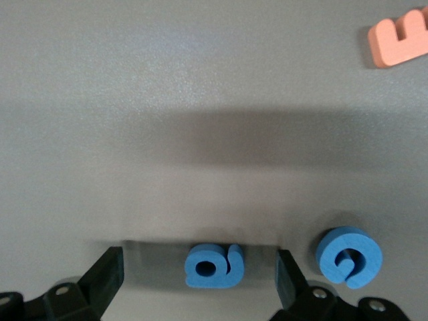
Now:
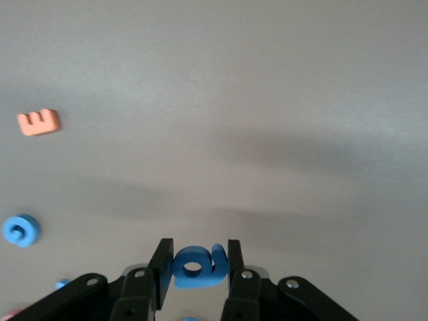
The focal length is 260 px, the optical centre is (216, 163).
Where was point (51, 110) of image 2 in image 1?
out of view
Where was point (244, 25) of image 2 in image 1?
out of view
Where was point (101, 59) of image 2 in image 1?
out of view
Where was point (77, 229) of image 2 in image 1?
out of view
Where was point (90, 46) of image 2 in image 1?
out of view
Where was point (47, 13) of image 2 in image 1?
out of view
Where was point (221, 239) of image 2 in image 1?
out of view
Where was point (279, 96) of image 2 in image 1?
out of view
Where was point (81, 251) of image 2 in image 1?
out of view
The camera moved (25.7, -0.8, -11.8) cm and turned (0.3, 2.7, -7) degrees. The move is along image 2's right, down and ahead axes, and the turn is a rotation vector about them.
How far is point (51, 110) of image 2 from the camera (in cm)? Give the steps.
In image 1: out of view, so can't triangulate
Depth ≈ 23.9 cm
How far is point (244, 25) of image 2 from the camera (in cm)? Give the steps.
In image 1: out of view, so can't triangulate
Depth ≈ 22.3 cm
